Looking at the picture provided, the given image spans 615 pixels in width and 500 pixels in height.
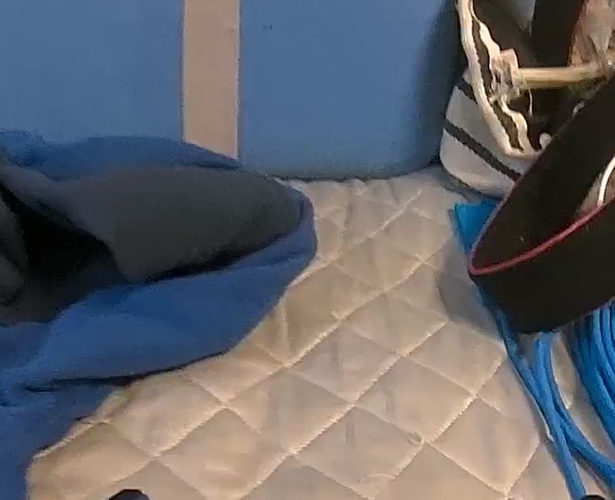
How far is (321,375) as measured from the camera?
1.126 ft

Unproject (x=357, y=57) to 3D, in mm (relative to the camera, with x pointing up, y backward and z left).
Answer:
(152, -500, -37)

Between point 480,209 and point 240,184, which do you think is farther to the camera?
point 480,209

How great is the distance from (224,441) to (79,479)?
7.2cm

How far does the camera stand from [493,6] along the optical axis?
19.48 inches

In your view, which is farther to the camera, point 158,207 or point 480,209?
point 480,209

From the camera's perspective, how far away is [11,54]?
472 millimetres

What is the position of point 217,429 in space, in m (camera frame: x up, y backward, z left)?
(-0.086, -0.306, 0.044)

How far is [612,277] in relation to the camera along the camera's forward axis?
1.100 ft

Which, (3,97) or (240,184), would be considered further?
(3,97)

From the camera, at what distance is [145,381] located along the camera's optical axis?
33.0 cm

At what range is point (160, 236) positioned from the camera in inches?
12.71

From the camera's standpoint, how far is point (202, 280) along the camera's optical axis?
341mm

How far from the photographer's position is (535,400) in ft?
1.093

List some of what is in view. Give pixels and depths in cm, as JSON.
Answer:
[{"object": "bedspread", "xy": [333, 433], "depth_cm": 30.8}]

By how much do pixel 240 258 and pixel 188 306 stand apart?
0.040 m

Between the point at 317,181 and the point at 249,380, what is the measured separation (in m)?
0.241

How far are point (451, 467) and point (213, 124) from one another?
1.072 ft
